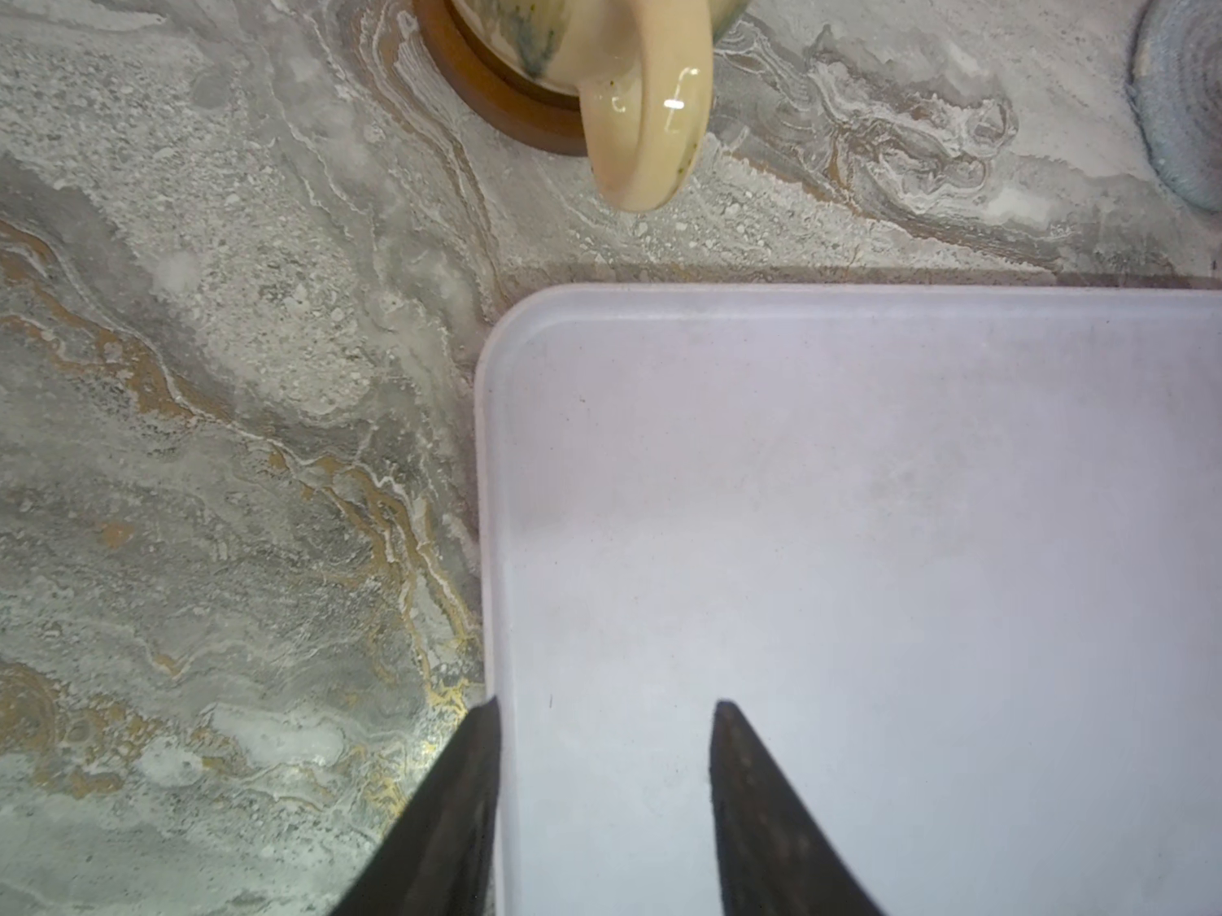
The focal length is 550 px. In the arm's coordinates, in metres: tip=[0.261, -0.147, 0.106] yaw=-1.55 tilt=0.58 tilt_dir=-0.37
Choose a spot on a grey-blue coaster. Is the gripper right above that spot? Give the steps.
Grey-blue coaster: at (1216, 90)
Going straight down, the gripper lands at: (540, 597)
Offset right in the image ~ 0.324 m
Offset up in the image ~ 0.209 m
Image right, in the arm's axes = (cos(yaw), sin(yaw)) = (cos(-1.55), sin(-1.55)) = (0.021, -1.000)
Image up, in the arm's axes = (-sin(yaw), cos(yaw)) = (1.000, 0.021)
Move = offset right * image right + offset up * image up = 0.324 * (0.021, -1.000) + 0.209 * (1.000, 0.021) = (0.216, -0.320) m
Goal = tip + move = (0.261, -0.147) + (0.216, -0.320) = (0.477, -0.467) m
Length of the move = sqrt(0.216**2 + (-0.320)**2) = 0.386 m
Lined up (within 0.02 m)? 0.386 >= 0.02, so no
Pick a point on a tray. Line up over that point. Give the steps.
Tray: at (940, 521)
Going straight down, the gripper lands at: (540, 597)
Offset right in the image ~ 0.161 m
Offset up in the image ~ 0.020 m
Image right, in the arm's axes = (cos(yaw), sin(yaw)) = (cos(-1.55), sin(-1.55)) = (0.021, -1.000)
Image up, in the arm's axes = (-sin(yaw), cos(yaw)) = (1.000, 0.021)
Move = offset right * image right + offset up * image up = 0.161 * (0.021, -1.000) + 0.020 * (1.000, 0.021) = (0.023, -0.161) m
Goal = tip + move = (0.261, -0.147) + (0.023, -0.161) = (0.284, -0.308) m
Length of the move = sqrt(0.023**2 + (-0.161)**2) = 0.163 m
Lined up before the move (within 0.02 m)? 0.163 >= 0.02, so no
